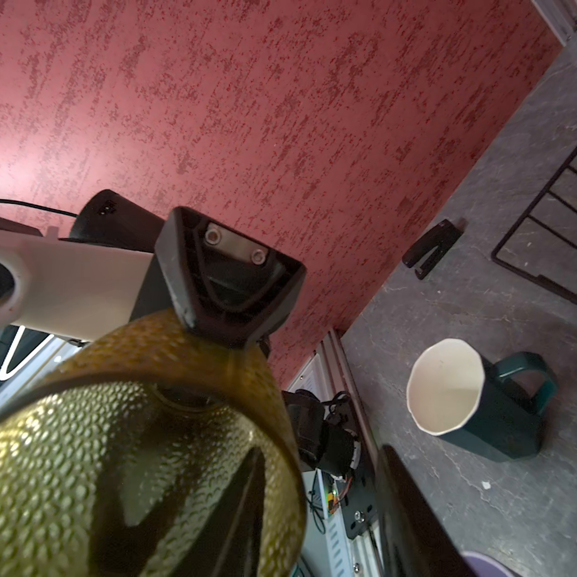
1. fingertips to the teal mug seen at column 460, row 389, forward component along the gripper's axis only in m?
Roughly 0.188 m
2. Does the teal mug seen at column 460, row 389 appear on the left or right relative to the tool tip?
Right
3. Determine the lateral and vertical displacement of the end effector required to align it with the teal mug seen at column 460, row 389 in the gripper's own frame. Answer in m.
0.146 m to the right, 0.150 m down
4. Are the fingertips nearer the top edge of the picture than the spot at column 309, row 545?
Yes
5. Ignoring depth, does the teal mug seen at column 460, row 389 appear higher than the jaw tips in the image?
Yes
